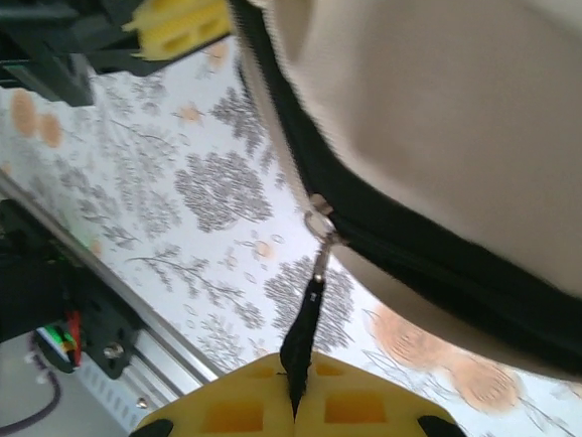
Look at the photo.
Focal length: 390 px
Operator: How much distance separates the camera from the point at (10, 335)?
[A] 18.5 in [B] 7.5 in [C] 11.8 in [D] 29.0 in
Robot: [C] 11.8 in
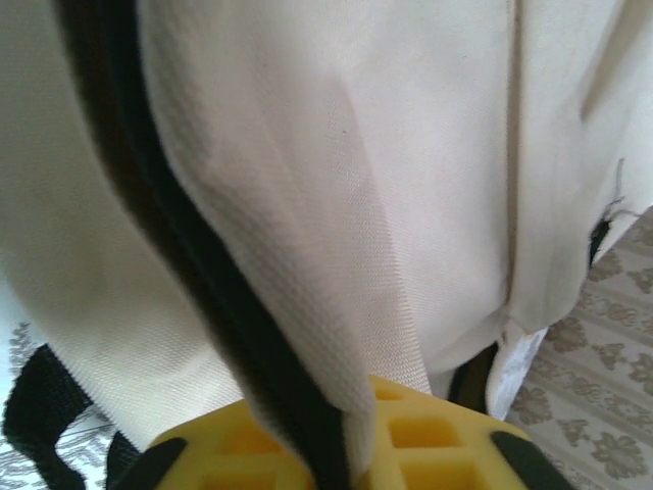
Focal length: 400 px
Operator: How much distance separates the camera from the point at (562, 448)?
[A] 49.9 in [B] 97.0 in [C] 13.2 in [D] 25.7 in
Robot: [D] 25.7 in
